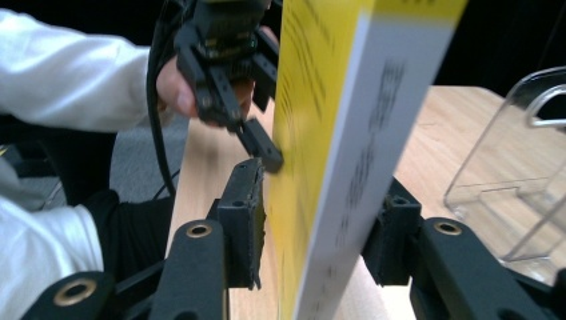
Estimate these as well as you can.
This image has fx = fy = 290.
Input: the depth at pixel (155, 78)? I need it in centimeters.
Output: 28.7 cm
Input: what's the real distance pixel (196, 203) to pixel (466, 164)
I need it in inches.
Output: 10.4 in
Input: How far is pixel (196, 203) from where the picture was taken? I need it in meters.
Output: 0.281 m
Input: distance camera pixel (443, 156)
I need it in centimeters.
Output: 38.6 cm
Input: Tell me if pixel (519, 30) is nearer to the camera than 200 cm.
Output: yep
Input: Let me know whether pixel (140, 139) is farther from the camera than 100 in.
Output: nope
